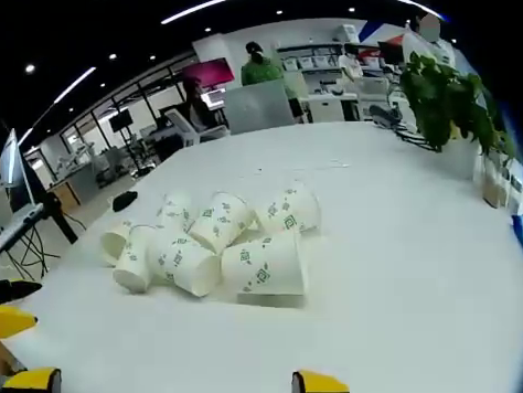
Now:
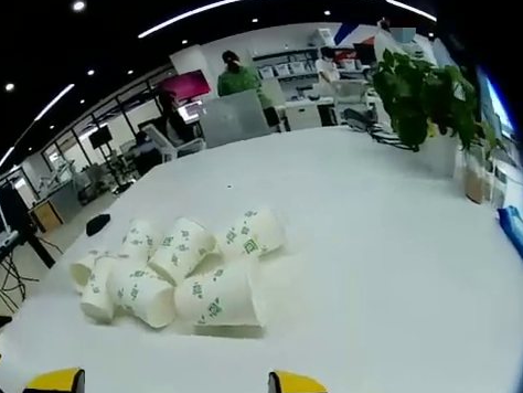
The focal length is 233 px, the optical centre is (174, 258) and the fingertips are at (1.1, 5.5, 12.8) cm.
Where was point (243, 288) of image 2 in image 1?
[292, 256]
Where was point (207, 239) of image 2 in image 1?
[247, 213]
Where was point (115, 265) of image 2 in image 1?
[153, 234]
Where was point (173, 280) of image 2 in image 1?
[215, 250]
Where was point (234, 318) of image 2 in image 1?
[279, 286]
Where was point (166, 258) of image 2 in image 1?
[207, 229]
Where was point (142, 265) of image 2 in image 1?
[183, 234]
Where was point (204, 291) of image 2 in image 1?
[252, 258]
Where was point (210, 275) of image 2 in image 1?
[258, 242]
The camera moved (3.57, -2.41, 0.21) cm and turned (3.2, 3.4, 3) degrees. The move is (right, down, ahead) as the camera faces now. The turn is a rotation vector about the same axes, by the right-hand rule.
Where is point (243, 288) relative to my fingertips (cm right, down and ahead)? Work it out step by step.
In image 1: (292, 256)
Lens distortion: too large to triangulate
Depth: about 20.1 cm
Right of the camera: about 6.2 cm
Down from the camera: about 2.7 cm
Offset = (right, down, depth) - fingertips = (6.2, 2.7, 20.1) - (1.1, 5.5, 12.8) = (5.1, -2.8, 7.3) cm
If I closed now, would that point be between the fingertips? no
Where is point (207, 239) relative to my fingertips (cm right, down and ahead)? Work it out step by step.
In image 1: (247, 213)
Lens distortion: too large to triangulate
Depth: about 32.5 cm
Right of the camera = (x - centre x) * depth / focal length = (207 - 174) * 32.5 / 233 = 4.6 cm
Down from the camera = (y - centre y) * depth / focal length = (239 - 258) * 32.5 / 233 = -2.7 cm
Offset = (right, down, depth) - fingertips = (4.6, -2.7, 32.5) - (1.1, 5.5, 12.8) = (3.5, -8.2, 19.7) cm
If I closed now, would that point be between the fingertips? no
